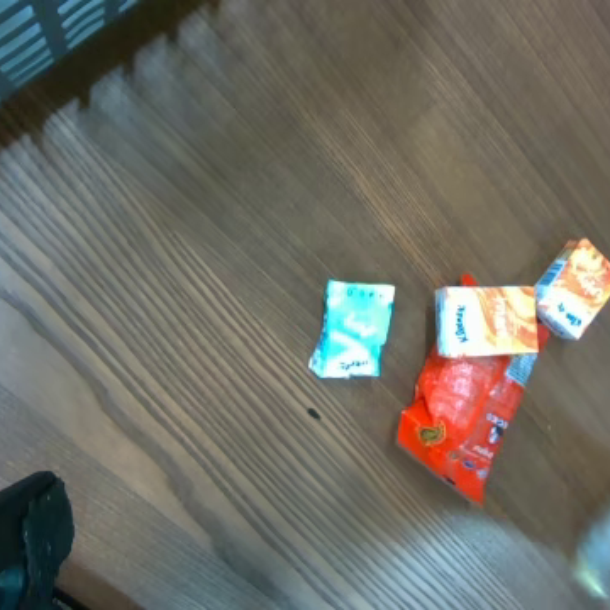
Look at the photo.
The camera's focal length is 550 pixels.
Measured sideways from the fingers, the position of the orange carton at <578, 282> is 0.199 m to the right.
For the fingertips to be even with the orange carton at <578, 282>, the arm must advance 0.359 m.
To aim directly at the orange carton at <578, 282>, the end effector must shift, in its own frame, down.
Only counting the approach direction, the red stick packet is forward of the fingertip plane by 0.289 m.
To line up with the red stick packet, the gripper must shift right.
